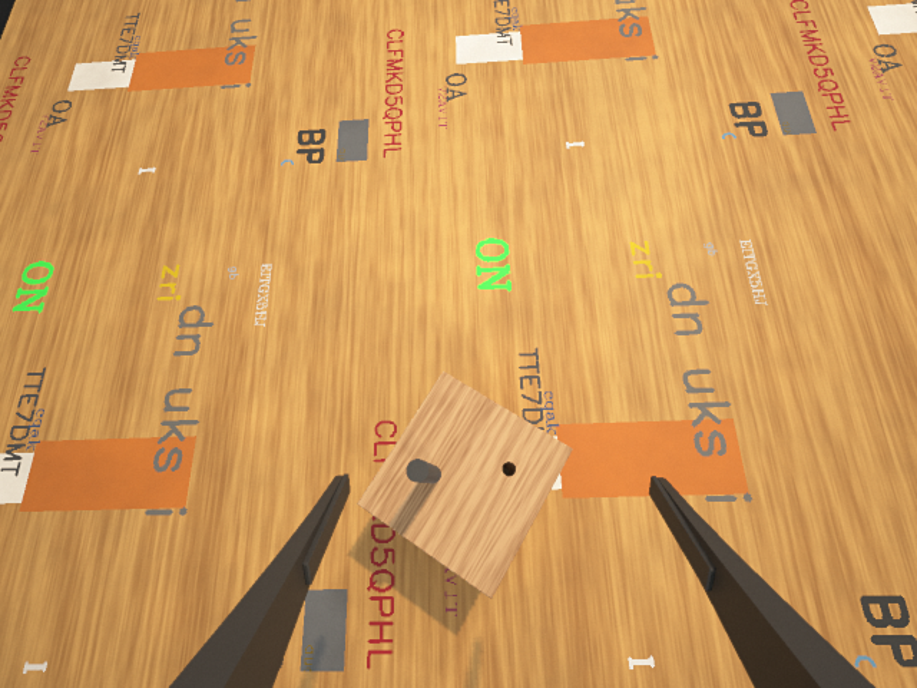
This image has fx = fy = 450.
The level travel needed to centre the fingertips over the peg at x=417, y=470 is 32 millimetres.
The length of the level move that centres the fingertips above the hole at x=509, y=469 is 12 millimetres.
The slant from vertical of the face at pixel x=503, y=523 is 90°.
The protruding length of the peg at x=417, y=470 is 57 millimetres.
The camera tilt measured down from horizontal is 72°.
